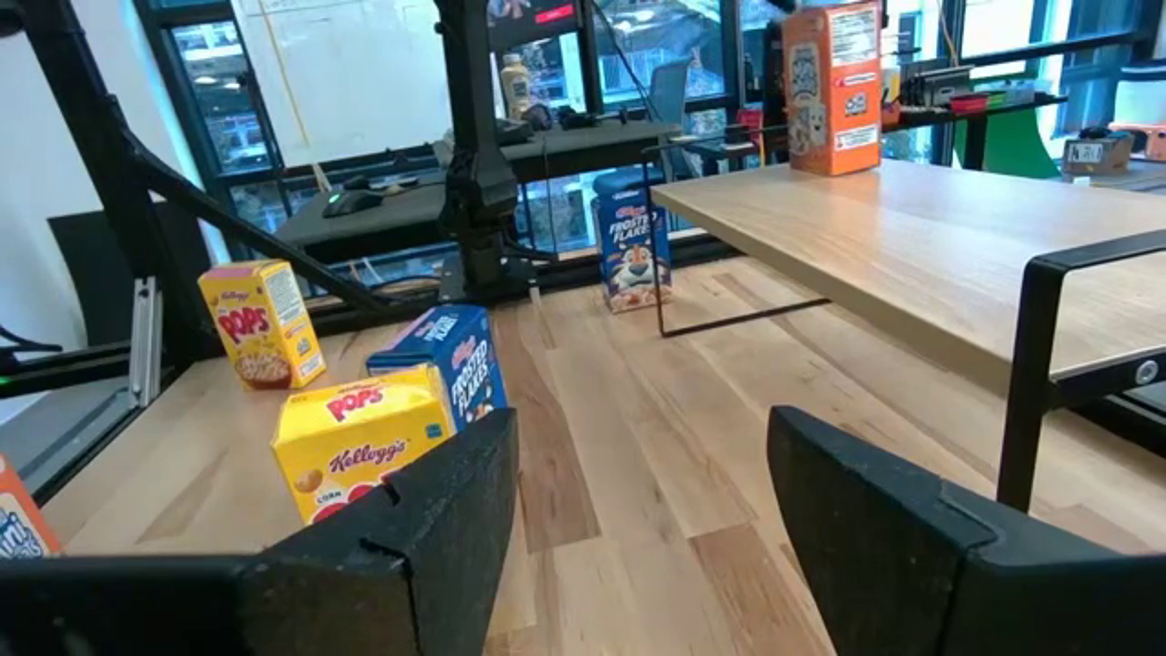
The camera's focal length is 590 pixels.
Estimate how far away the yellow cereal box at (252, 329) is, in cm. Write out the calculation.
Real span ≈ 8.3 cm
Opposite edges: (223, 341), (304, 308)
Span in pixels = √((304 - 223)² + (341 - 308)²) = 87 px
Distance = focal length × real span / span in pixels = 590 × 8.3 / 87 = 56.3 cm
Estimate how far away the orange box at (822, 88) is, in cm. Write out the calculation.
Real span ≈ 7.3 cm
Opposite edges: (786, 90), (880, 87)
Span in pixels = √((880 - 786)² + (90 - 87)²) = 94 px
Distance = focal length × real span / span in pixels = 590 × 7.3 / 94 = 45.8 cm
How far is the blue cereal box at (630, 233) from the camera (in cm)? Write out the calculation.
Real span ≈ 12.9 cm
Opposite edges: (625, 191), (641, 307)
Span in pixels = √((641 - 625)² + (307 - 191)²) = 117 px
Distance = focal length × real span / span in pixels = 590 × 12.9 / 117 = 65.1 cm
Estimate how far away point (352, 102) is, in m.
3.19
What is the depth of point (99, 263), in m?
1.99
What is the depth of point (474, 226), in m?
0.70
